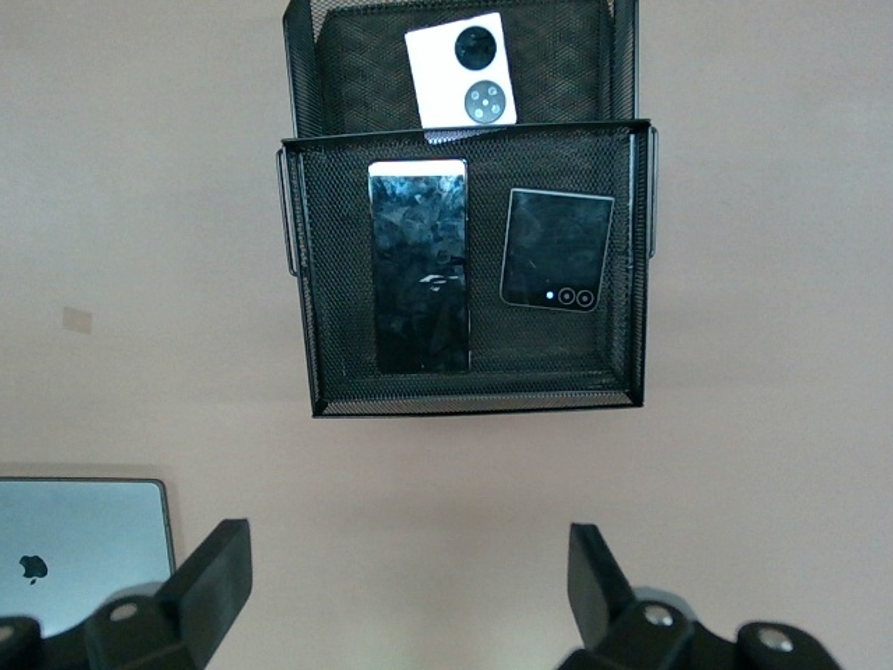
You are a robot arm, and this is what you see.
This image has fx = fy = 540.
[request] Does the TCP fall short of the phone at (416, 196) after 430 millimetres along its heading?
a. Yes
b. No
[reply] b
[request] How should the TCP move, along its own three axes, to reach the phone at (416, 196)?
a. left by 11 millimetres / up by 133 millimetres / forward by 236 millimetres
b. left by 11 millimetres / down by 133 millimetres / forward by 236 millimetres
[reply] a
